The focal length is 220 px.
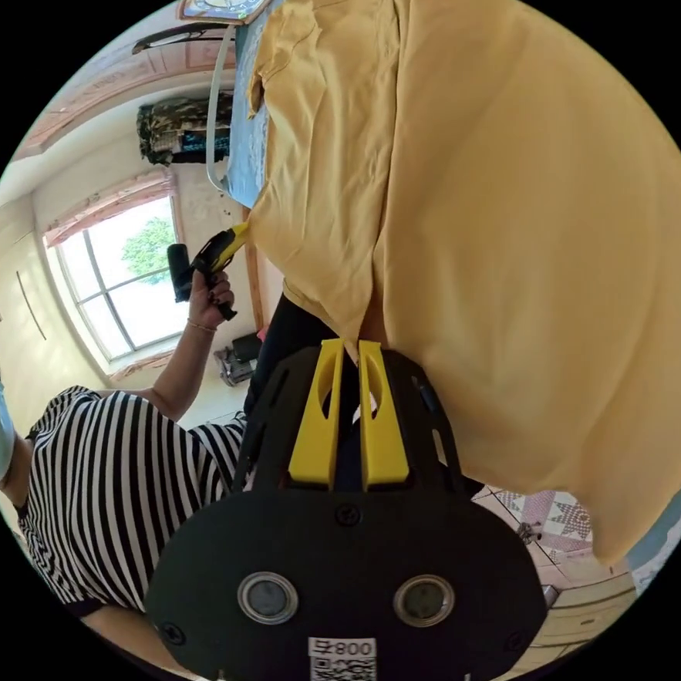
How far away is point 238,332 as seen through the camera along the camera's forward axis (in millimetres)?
3851

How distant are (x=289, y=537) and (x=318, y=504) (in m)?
0.011

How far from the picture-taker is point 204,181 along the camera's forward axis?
222.2 centimetres

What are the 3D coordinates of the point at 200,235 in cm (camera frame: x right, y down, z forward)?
(-213.4, -160.2, 268.1)

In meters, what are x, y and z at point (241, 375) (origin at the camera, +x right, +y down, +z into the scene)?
(-1.775, 0.607, 3.623)

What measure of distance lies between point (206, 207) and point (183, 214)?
0.361 metres

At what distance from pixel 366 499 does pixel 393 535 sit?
0.039ft

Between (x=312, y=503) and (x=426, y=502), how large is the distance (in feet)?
0.097

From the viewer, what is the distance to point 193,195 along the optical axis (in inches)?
89.46

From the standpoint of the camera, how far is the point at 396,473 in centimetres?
5.8

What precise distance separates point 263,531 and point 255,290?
12.998ft

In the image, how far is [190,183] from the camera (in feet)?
6.988

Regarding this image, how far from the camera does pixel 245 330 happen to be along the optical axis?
391.9 centimetres

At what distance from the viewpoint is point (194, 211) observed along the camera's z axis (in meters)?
2.422

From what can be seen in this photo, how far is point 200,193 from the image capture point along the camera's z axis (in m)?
2.301

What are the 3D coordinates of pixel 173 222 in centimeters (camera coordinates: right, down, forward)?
(-243.4, -172.8, 232.7)

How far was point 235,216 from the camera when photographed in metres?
2.828
